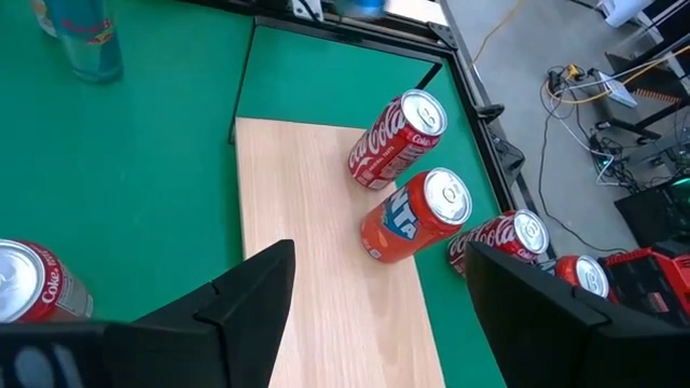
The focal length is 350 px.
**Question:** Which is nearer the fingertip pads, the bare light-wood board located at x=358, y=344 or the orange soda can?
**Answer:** The orange soda can.

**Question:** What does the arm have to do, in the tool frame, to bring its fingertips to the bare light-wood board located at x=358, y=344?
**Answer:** 0.3 cm left / 20.8 cm down / 18.4 cm forward.

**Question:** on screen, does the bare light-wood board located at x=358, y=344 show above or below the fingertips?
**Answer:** Below.

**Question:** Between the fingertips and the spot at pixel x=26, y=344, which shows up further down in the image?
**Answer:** The spot at pixel x=26, y=344.

